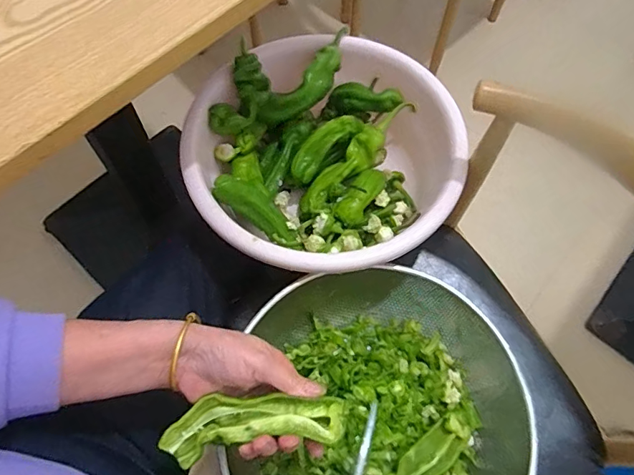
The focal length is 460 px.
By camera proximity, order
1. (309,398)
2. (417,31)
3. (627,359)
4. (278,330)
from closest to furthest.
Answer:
(309,398)
(278,330)
(627,359)
(417,31)

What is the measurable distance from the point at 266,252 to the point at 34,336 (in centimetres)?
22.2

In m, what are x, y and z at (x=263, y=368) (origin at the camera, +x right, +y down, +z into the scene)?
(-0.042, 0.104, 0.373)

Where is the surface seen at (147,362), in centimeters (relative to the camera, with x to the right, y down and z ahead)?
(-13.3, 9.8, 37.2)

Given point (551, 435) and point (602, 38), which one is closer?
point (551, 435)

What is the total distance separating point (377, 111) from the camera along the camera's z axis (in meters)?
0.637

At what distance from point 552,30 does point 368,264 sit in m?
1.370

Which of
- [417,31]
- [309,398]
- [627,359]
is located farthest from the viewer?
[417,31]

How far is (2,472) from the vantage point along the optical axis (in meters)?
0.310

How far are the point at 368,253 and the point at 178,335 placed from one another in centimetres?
21.3

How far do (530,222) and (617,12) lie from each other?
790 millimetres

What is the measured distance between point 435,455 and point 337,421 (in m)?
0.169

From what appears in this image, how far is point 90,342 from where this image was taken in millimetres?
368

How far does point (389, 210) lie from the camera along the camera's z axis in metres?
0.605

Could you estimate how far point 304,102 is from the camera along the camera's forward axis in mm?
606

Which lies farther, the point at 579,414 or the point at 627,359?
the point at 627,359

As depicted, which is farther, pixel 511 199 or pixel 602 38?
pixel 602 38

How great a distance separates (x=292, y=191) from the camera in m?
0.651

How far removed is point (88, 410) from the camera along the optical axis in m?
0.440

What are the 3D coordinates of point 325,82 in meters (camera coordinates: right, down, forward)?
(0.011, -0.203, 0.595)

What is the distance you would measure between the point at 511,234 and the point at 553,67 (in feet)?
2.318

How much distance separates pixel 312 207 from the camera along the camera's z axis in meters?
0.626

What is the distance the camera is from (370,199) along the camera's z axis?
1.907 ft
